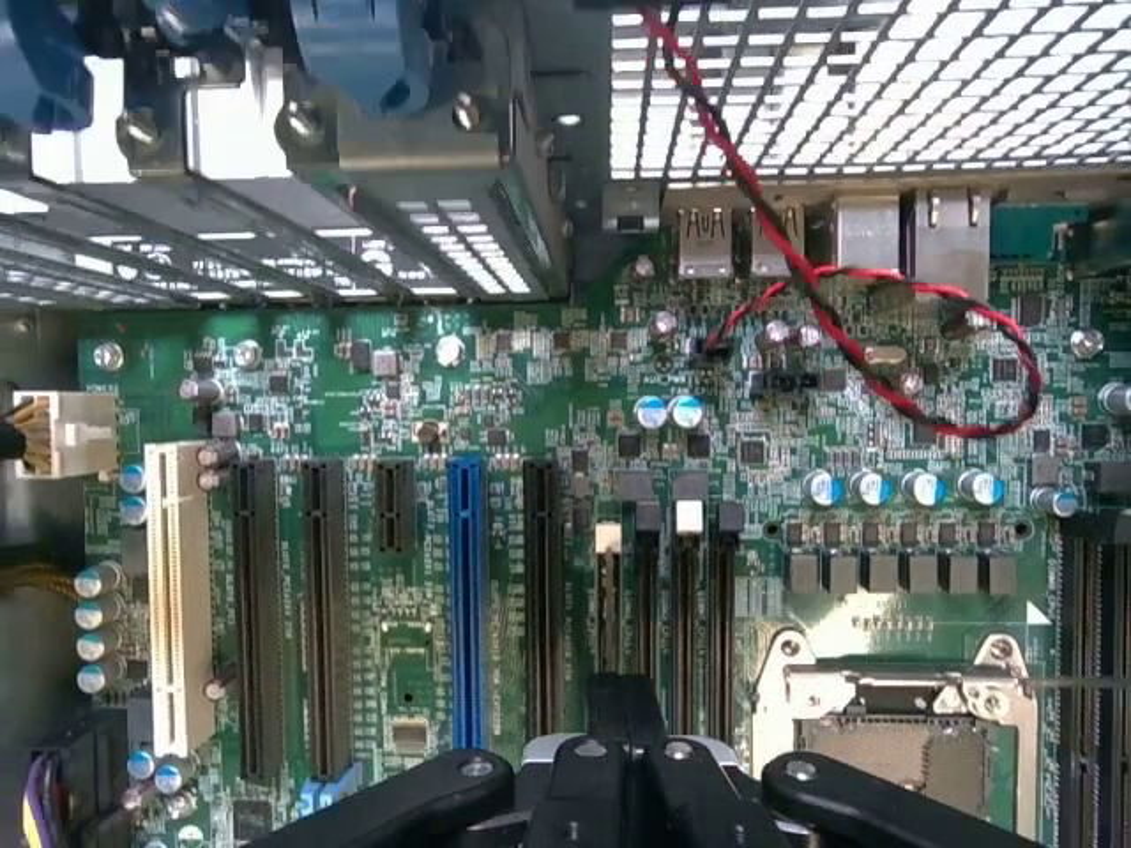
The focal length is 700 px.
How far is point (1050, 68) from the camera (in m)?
0.10
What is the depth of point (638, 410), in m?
0.18
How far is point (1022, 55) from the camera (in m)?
0.10
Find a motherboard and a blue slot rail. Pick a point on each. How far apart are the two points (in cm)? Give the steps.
Motherboard: pixel (386, 525), depth: about 18.7 cm
Blue slot rail: pixel (465, 469), depth: about 18.7 cm
Gap across the image: about 2.6 cm
Depth gap = 18.7 - 18.7 = 0.0 cm
Total distance = sqrt(gap across the image^2 + depth gap^2) = sqrt(2.6^2 + 0.0^2) = 2.6 cm
